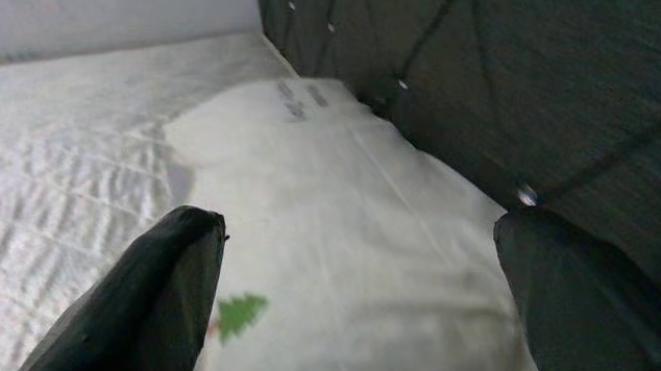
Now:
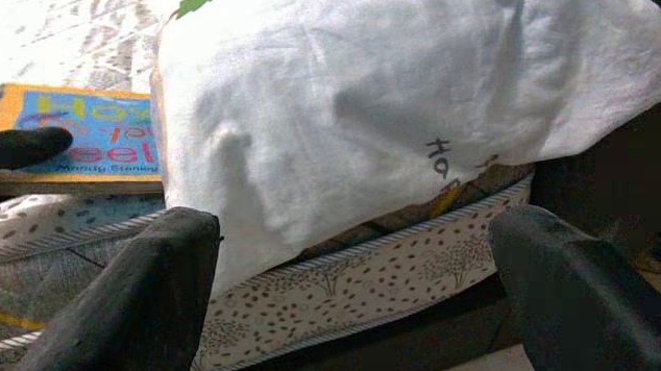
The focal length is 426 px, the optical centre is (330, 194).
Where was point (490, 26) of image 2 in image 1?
[497, 348]
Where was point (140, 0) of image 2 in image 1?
[155, 173]
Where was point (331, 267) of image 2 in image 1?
out of view
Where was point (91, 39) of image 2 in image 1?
[113, 230]
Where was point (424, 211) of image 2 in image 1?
out of view
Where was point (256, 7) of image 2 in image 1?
[293, 338]
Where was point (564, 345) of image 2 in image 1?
on the gripper
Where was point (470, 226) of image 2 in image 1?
out of view
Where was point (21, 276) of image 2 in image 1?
out of view
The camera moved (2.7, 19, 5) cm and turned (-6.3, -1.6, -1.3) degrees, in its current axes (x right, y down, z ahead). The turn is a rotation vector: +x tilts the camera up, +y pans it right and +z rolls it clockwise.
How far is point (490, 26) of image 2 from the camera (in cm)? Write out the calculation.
In image 1: (497, 348)
Lens distortion: small
Without the rotation = (497, 348) rotated by (6.3, 1.6, 1.3) degrees = (502, 302)
Parallax in y = 302 - 26 = 276 px
Pixels from centre = 302 - 194 = 108 px
Depth = (focal length * move down - pixels from centre * move ahead) / parallax = (426 * 19 - 108 * 5) / 276 = (8094 - 540) / 276 = 7554 / 276 = 27.4 cm
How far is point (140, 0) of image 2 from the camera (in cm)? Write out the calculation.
In image 1: (155, 173)
Lens distortion: small
Without the rotation = (155, 173) rotated by (6.3, 1.6, 1.3) degrees = (168, 122)
Parallax in y = 122 - 0 = 122 px
Pixels from centre = 122 - 194 = -72 px
Depth = (focal length * move down - pixels from centre * move ahead) / parallax = (426 * 19 - (-72) * 5) / 122 = (8094 - (-360)) / 122 = 8454 / 122 = 69.3 cm
